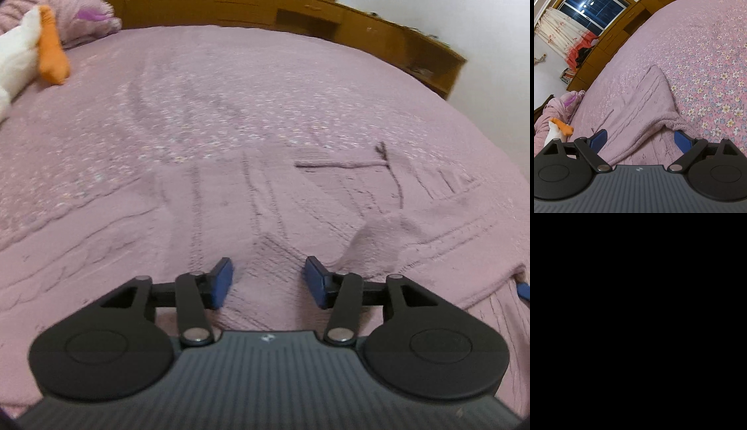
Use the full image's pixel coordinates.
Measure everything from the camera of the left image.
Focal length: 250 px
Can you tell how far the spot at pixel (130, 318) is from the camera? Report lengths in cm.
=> 6.1 centimeters
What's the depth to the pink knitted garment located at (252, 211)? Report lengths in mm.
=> 195 millimeters
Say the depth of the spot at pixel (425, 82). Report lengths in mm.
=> 1883 millimeters
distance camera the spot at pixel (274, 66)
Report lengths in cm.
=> 53.0 centimeters
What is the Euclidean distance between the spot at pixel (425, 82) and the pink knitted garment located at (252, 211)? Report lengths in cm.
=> 263.1 centimeters
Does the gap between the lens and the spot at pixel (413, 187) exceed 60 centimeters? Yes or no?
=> no
